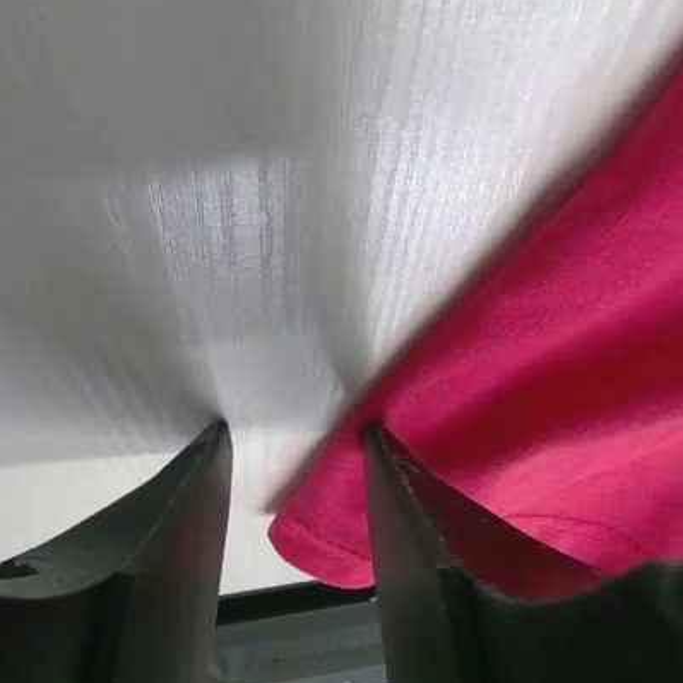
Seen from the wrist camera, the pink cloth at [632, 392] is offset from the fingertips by 6.5 centimeters to the right.
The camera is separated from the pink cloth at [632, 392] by 12.8 centimeters.
